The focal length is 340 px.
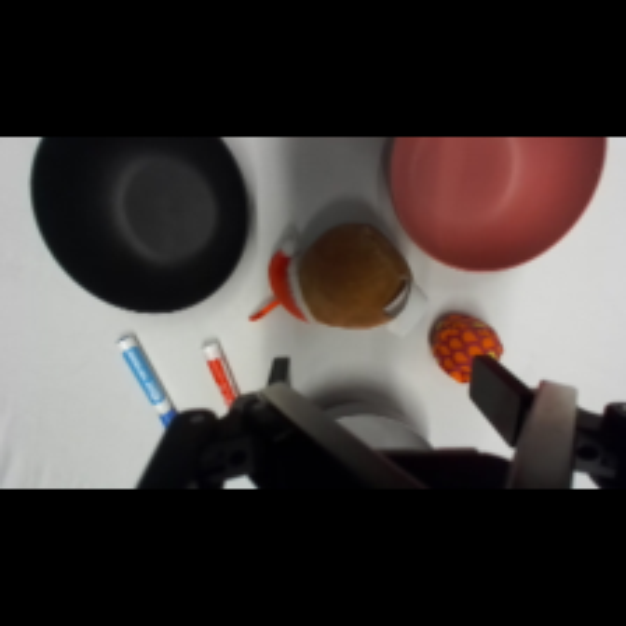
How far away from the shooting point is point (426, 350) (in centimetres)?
37.1

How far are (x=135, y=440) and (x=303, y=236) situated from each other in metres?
0.305

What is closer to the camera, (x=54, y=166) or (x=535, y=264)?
(x=54, y=166)

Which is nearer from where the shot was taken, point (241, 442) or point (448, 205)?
point (241, 442)

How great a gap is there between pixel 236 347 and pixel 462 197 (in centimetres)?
27.6

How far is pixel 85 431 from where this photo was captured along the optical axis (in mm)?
391

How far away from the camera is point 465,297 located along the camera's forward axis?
1.168 feet

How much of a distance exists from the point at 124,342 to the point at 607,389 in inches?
21.10

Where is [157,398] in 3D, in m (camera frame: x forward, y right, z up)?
(0.367, -0.170, -0.088)

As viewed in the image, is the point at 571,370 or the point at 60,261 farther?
the point at 571,370

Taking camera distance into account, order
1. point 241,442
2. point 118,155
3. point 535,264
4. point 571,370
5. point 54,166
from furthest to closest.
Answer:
point 571,370 → point 535,264 → point 118,155 → point 54,166 → point 241,442

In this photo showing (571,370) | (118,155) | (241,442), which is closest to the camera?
(241,442)

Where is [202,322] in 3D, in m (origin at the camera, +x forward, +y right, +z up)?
(0.359, -0.119, -0.006)

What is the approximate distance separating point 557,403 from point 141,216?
1.159 ft

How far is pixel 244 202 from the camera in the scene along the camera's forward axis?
276mm

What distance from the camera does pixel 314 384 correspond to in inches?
14.96

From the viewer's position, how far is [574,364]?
37.7 cm

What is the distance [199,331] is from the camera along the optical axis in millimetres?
362

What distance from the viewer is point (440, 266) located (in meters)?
0.347

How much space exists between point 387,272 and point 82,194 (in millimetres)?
276

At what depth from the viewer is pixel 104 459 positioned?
40.1cm

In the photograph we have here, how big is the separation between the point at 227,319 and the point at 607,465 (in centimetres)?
31.8

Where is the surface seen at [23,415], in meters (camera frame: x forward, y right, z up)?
(0.384, -0.330, -0.111)
